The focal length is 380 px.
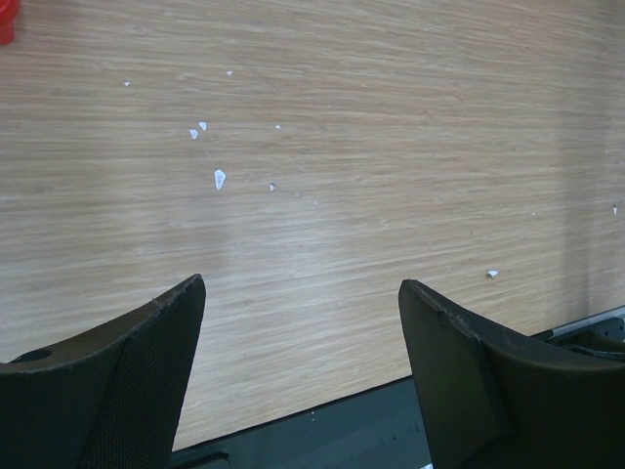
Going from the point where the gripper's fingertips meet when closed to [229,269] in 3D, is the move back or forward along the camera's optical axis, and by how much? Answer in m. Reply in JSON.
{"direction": "forward", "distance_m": 0.180}

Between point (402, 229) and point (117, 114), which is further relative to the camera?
point (402, 229)

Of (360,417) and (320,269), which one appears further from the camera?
(360,417)

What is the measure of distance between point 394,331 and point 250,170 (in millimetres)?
224

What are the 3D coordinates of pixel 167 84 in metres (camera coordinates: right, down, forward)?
(-0.115, -0.120, 0.301)

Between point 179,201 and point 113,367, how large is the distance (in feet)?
0.815

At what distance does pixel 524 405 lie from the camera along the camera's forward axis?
2.52 inches

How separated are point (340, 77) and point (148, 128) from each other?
182 millimetres

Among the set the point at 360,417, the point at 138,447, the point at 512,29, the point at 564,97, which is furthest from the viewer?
the point at 564,97

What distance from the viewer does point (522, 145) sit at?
0.481 m

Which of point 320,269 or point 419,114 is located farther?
point 419,114

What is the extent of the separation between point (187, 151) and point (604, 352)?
558 mm

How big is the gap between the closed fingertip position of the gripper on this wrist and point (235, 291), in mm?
196

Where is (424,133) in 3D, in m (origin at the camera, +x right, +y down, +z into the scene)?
(0.120, -0.112, 0.413)

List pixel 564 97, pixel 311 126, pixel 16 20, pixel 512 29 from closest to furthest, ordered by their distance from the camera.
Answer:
pixel 16 20 → pixel 311 126 → pixel 512 29 → pixel 564 97

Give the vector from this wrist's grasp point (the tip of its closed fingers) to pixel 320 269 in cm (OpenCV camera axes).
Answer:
(1.0, 1.3, 21.7)

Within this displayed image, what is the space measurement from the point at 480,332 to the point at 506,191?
0.439m

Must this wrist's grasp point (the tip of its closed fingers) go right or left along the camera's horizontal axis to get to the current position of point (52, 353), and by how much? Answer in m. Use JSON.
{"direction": "left", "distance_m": 0.048}

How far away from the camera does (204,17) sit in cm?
31.1

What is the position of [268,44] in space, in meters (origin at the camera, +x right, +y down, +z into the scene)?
(-0.040, -0.169, 0.335)

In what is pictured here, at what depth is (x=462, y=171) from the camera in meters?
0.440

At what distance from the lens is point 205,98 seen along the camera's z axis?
1.031 feet

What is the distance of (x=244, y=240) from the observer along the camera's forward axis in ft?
1.096

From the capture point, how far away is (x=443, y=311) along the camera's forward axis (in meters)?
0.105

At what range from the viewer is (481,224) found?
1.497 feet

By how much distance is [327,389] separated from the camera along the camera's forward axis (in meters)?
0.376

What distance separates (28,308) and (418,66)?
1.356 feet
